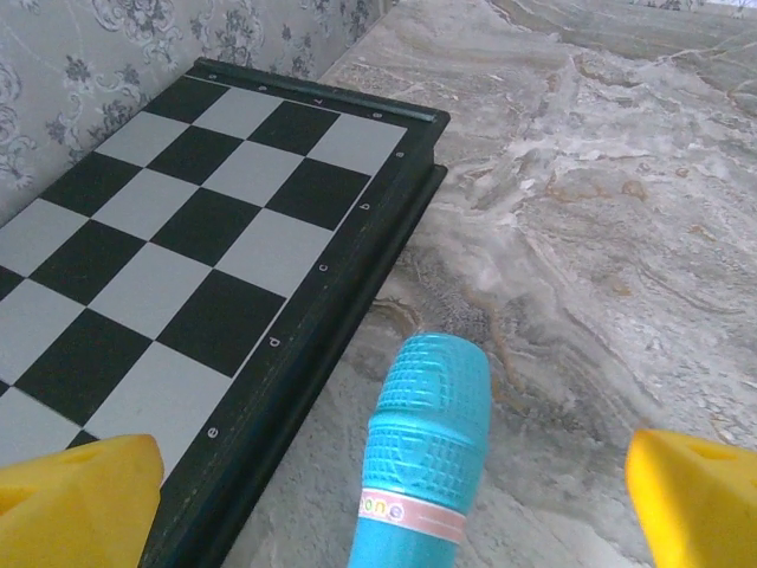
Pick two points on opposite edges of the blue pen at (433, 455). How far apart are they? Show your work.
True size ≈ 4.2 cm
Endpoints: (366, 446), (483, 463)
Size in the image = √((483 − 366)² + (463 − 446)²) = 118 px
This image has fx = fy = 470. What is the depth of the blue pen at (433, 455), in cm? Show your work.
Depth = focal length × true size ÷ size in the image = 470 × 4.2 ÷ 118 = 16.7 cm
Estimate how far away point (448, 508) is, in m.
0.151
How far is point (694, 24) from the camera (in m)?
0.365
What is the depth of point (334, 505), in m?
0.187
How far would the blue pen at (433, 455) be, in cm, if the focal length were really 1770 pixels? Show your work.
Depth = focal length × true size ÷ size in the image = 1770 × 4.2 ÷ 118 = 63.0 cm
